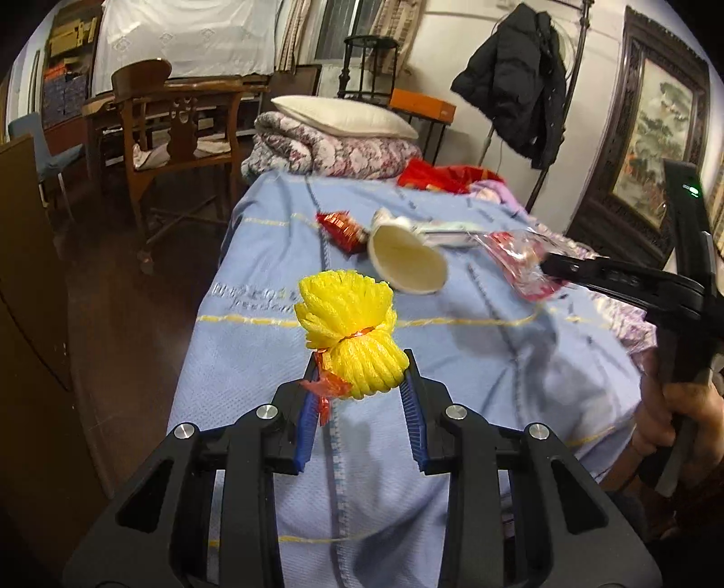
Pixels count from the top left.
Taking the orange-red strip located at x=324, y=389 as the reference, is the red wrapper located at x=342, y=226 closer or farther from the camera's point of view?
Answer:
Farther.
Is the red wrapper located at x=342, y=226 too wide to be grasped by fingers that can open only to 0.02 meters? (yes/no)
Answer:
Yes.
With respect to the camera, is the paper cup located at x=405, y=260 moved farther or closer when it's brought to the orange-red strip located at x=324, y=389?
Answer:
Closer.
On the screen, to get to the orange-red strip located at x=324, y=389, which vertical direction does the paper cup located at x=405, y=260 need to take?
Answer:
Down.
